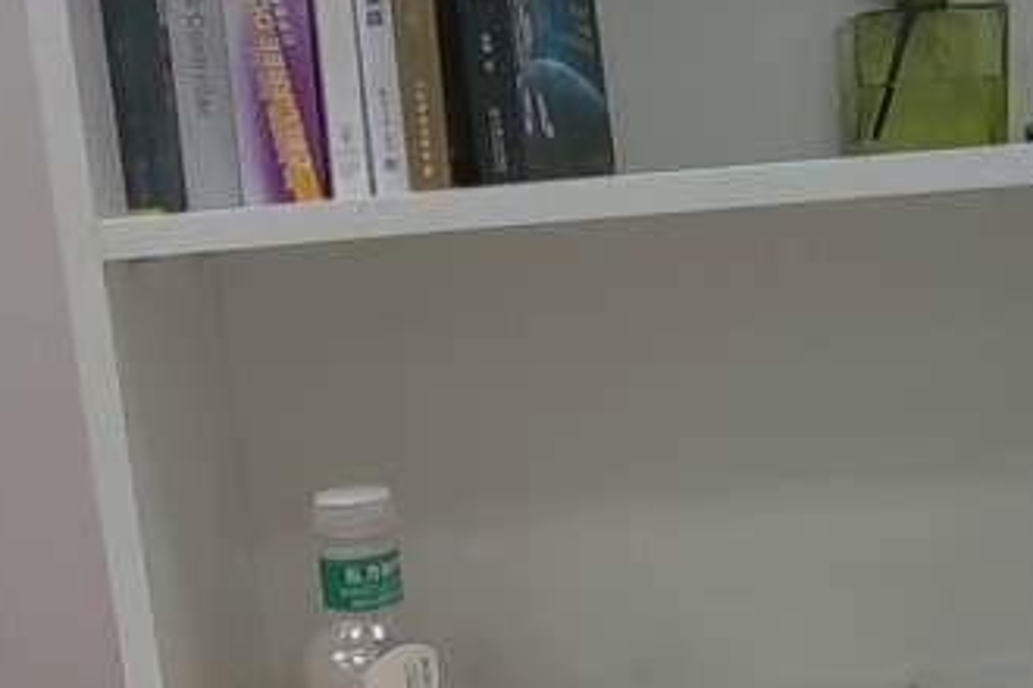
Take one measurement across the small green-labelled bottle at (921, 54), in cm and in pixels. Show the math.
True span ~ 9.8 cm
Edges: (840, 57), (1009, 51)
Apparent span = sqrt((1009 - 840)**2 + (57 - 51)**2) = 169 px
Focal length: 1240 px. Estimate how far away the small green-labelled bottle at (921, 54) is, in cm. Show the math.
Depth = focal length * true span / apparent span = 1240 * 9.8 / 169 = 71.9 cm
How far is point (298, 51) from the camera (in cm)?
59.9
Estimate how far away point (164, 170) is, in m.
0.613
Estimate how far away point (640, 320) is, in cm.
79.8
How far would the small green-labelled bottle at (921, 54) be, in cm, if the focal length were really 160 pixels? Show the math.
Depth = focal length * true span / apparent span = 160 * 9.8 / 169 = 9.3 cm
